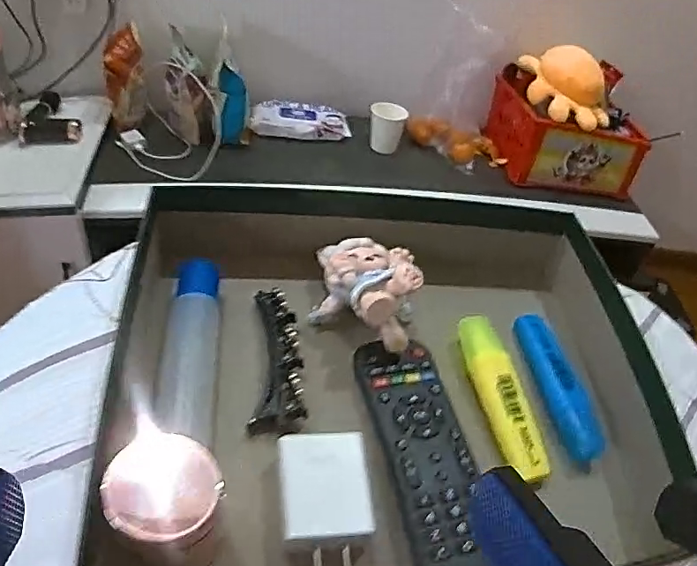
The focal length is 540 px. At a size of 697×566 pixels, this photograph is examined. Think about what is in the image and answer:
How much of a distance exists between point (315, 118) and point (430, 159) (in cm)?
24.7

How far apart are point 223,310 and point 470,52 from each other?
888mm

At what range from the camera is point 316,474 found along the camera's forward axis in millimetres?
225

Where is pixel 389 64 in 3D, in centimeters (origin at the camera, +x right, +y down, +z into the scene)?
(10.1, -46.1, 109.1)

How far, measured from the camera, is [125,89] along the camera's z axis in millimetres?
940

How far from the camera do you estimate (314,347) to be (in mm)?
303

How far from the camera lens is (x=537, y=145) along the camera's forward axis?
1.03 m

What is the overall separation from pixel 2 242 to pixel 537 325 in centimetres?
87.1

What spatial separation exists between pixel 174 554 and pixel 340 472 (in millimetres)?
81

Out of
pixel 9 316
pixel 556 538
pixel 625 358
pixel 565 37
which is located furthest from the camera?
pixel 565 37

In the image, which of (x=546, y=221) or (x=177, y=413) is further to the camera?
(x=546, y=221)

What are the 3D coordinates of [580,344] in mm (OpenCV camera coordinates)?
(153, 37, 330)

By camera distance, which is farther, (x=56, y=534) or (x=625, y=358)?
(x=625, y=358)

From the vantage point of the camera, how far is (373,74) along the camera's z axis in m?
1.10

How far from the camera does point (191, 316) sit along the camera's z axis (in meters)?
0.28

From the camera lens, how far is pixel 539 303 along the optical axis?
364 mm

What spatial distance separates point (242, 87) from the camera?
923 mm

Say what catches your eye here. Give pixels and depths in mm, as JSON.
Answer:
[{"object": "figurine", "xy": [367, 286], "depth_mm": 283}, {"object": "blue-capped tube", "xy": [191, 353], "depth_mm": 260}, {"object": "hair clip", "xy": [279, 370], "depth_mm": 273}, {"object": "white charger", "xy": [325, 498], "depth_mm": 218}, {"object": "remote", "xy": [420, 463], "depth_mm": 245}, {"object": "tray", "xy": [520, 286], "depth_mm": 370}]
